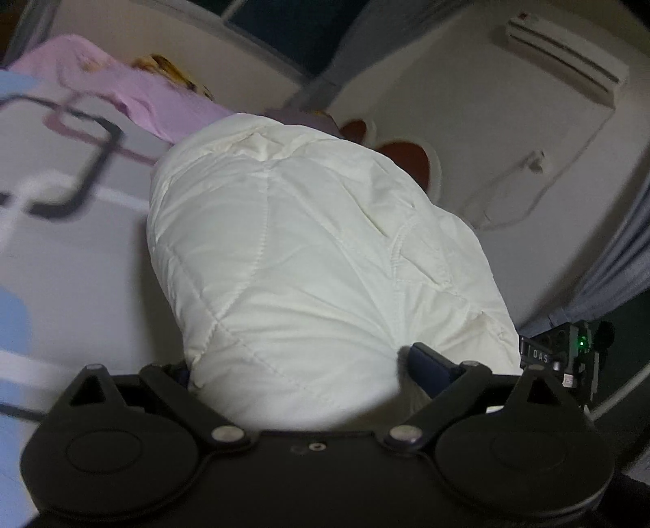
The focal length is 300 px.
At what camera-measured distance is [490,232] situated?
4.160ft

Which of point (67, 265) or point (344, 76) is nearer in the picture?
point (67, 265)

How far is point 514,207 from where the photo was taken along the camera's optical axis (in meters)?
1.198

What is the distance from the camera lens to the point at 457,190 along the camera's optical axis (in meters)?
1.413

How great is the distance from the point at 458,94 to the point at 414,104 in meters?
0.317

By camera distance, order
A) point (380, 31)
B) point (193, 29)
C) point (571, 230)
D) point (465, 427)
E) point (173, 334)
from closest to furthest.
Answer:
point (465, 427) → point (173, 334) → point (571, 230) → point (193, 29) → point (380, 31)

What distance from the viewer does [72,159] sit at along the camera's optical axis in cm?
26.4

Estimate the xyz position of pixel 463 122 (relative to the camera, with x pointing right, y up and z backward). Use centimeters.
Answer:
(83.2, 88.1, -143.2)

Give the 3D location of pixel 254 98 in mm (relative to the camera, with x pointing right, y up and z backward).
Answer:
(-402, 1134, -1665)

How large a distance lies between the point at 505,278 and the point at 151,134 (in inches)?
54.55

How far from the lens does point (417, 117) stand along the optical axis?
1646mm

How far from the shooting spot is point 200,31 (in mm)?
1203

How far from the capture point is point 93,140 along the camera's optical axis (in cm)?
30.9

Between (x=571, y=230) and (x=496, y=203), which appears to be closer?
(x=571, y=230)

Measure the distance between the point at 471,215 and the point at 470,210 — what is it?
0.105 feet

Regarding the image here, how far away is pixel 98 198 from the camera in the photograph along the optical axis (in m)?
0.272

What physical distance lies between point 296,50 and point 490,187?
141.6 centimetres

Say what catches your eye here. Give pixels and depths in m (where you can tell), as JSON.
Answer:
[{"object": "puffy cream quilted jacket", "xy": [317, 252]}, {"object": "patterned bedsheet", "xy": [73, 260], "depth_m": 0.209}, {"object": "lilac garment", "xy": [162, 106]}]
